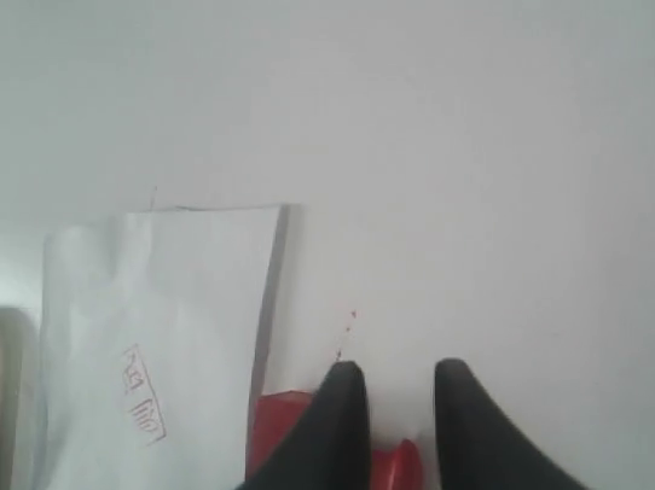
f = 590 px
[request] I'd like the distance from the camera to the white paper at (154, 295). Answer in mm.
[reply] 244 millimeters
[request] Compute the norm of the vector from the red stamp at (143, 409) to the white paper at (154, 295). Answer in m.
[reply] 0.046 meters
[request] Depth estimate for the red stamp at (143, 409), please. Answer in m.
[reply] 0.240 meters
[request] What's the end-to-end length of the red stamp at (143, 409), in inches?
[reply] 1.5 inches
